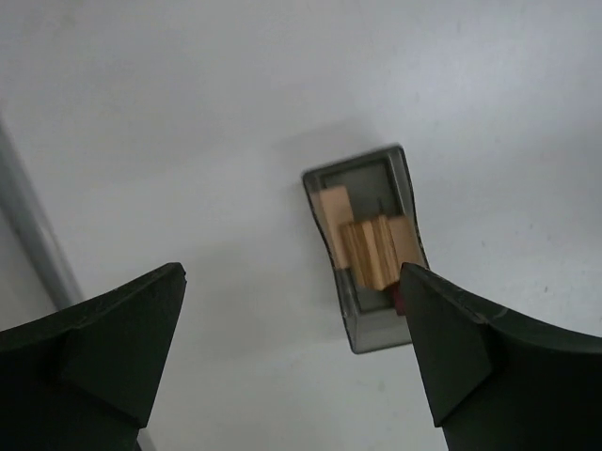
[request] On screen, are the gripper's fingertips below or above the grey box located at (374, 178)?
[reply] below
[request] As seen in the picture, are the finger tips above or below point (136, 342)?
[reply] above
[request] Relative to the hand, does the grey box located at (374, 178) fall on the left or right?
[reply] right
